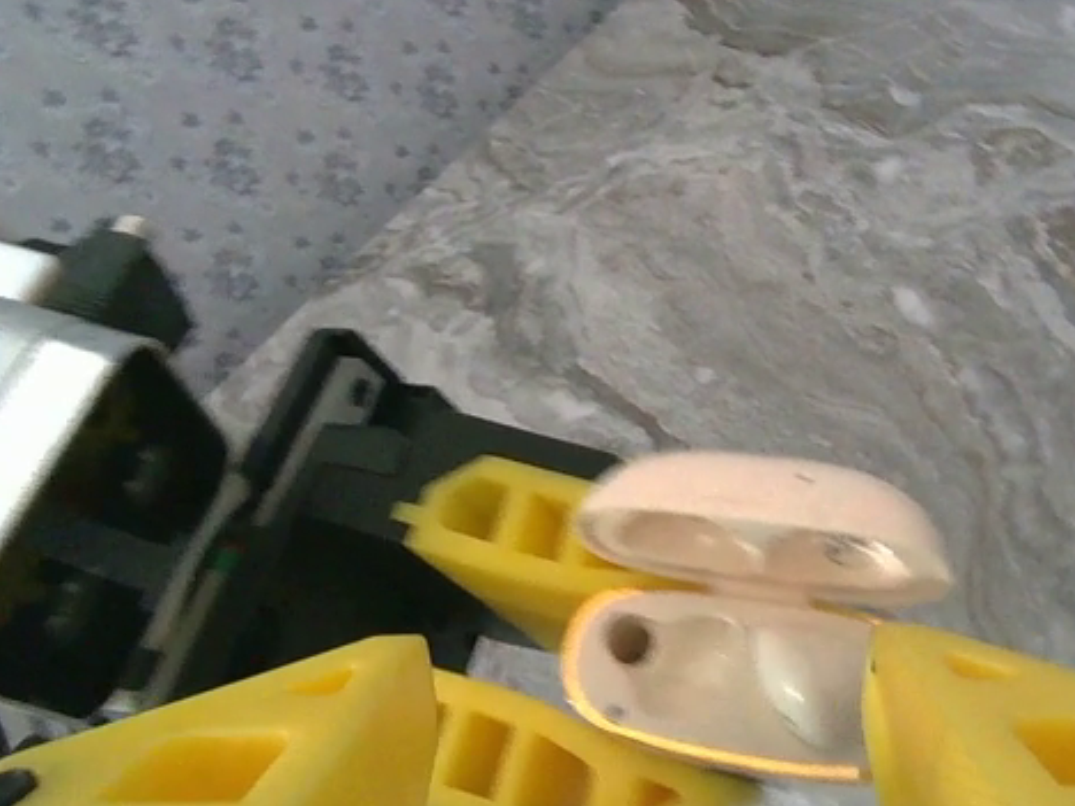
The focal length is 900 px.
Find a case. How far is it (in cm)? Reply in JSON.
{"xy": [752, 678], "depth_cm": 12.2}
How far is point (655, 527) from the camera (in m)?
0.131
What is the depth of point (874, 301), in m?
0.473
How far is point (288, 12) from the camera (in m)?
0.680
